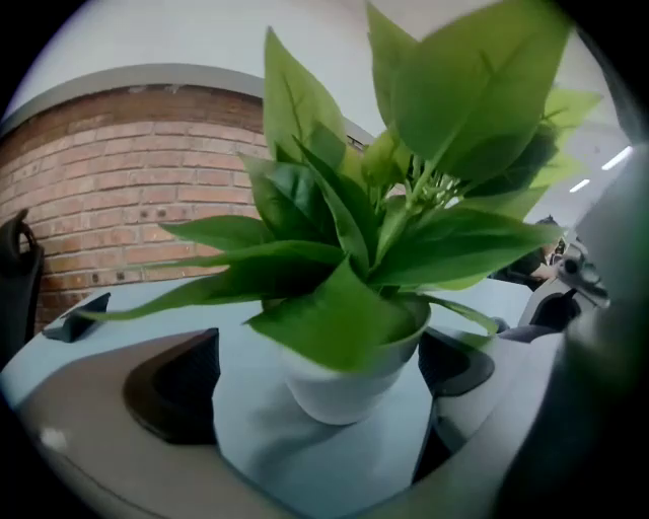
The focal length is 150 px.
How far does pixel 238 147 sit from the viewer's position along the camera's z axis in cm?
43.3

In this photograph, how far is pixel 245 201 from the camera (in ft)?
1.594

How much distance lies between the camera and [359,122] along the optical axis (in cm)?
59.0

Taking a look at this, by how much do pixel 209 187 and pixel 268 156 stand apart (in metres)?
0.245

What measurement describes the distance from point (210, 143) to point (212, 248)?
363 mm

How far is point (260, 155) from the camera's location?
48.5 cm

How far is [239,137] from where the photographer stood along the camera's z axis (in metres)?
0.425

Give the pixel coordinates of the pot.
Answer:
(345, 384)

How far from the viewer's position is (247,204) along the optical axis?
491mm

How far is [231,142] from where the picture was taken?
41.3cm

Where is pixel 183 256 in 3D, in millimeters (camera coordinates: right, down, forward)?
(-445, -2, 381)

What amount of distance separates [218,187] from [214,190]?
1.7 centimetres

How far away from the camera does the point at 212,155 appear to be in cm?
38.6

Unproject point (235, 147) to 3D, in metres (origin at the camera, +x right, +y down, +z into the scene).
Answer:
(-0.314, -0.390, 0.427)
